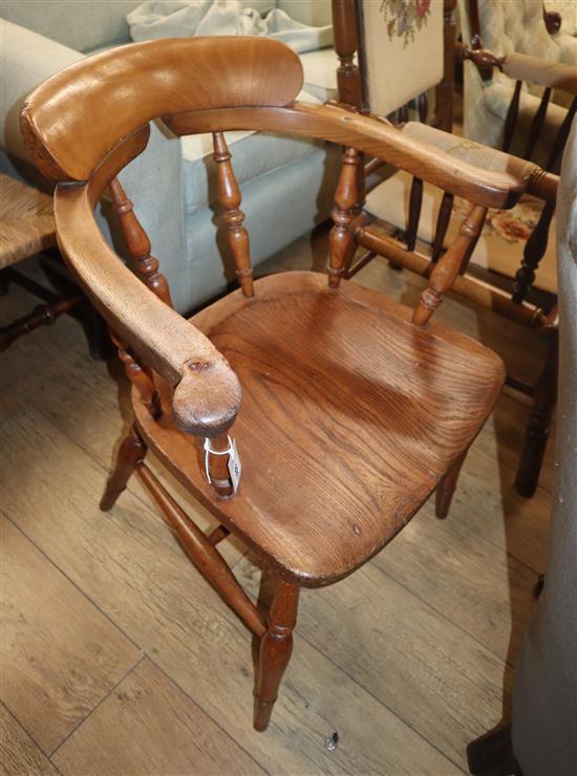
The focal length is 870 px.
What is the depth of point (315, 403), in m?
1.092
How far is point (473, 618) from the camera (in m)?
1.322
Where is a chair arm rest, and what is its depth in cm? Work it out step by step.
Location: (364, 143)
Edges: (163, 117), (525, 187)
Span in the image = sqrt((525 - 163)^2 + (187 - 117)^2) = 369 px
Real span: about 45.6 cm
Distance = focal length * real span / span in the image = 870 * 45.6 / 369 = 107.5 cm
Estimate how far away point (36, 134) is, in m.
0.894
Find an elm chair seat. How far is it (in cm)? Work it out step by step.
Location: (333, 421)
Edges: (226, 524), (436, 323)
Span in the image = sqrt((436 - 226)^2 + (524 - 323)^2) = 291 px
Real span: about 36.0 cm
Distance = focal length * real span / span in the image = 870 * 36.0 / 291 = 107.6 cm
